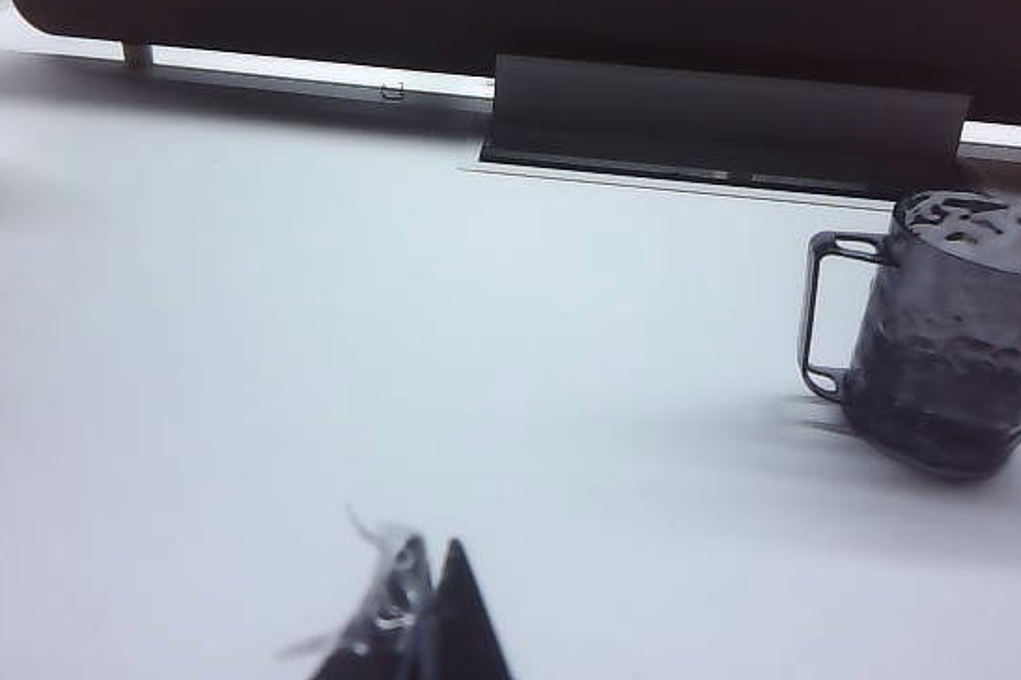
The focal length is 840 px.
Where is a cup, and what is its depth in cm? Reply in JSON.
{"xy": [979, 292], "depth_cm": 32.0}
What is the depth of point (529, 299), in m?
0.456
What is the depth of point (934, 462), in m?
0.358
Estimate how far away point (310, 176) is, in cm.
57.6
